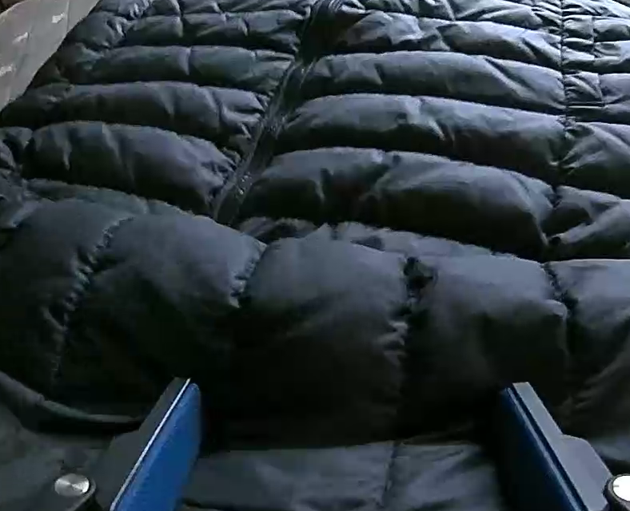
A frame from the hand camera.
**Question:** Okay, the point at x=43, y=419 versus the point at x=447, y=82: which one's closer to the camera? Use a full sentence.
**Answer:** The point at x=43, y=419 and the point at x=447, y=82 differ in depth, and the closer of them is the point at x=43, y=419.

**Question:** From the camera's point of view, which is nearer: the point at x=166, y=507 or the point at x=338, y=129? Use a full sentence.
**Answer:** Looking at the point at x=166, y=507 and the point at x=338, y=129, the camera sits closer to the point at x=166, y=507.

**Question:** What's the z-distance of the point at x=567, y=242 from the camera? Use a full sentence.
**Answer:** The z-distance from the camera to the point at x=567, y=242 is 15.8 cm.

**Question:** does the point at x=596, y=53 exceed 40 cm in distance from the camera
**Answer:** no

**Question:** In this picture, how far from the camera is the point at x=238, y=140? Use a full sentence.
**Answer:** The point at x=238, y=140 appears at a camera distance of 22.9 cm.

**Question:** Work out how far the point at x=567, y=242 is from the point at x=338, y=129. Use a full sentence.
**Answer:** The estimated distance from the point at x=338, y=129 to the point at x=567, y=242 is 10.9 cm.

